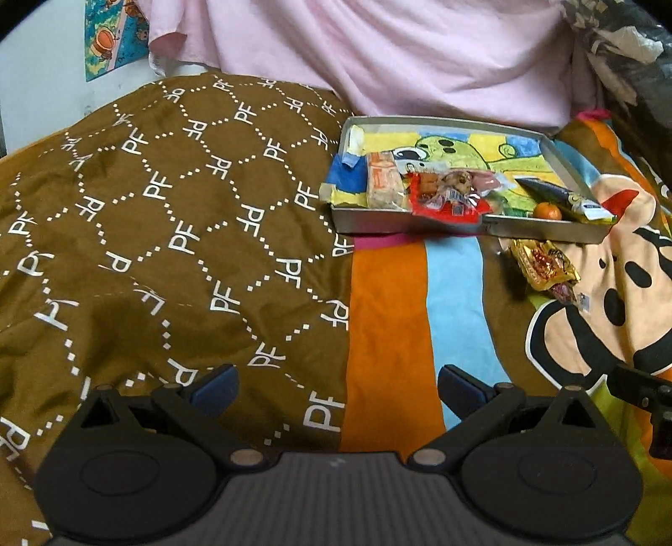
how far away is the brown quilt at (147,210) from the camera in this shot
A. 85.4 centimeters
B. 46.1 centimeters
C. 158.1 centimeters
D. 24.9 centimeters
D
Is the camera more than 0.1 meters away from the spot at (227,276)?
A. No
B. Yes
B
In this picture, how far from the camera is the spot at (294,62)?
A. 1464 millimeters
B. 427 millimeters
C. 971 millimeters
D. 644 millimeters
B
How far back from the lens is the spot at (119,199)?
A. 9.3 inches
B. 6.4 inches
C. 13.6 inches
A
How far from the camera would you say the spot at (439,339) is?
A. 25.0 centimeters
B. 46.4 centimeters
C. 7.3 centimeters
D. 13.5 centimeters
A
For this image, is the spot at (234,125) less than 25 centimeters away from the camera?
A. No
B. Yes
A
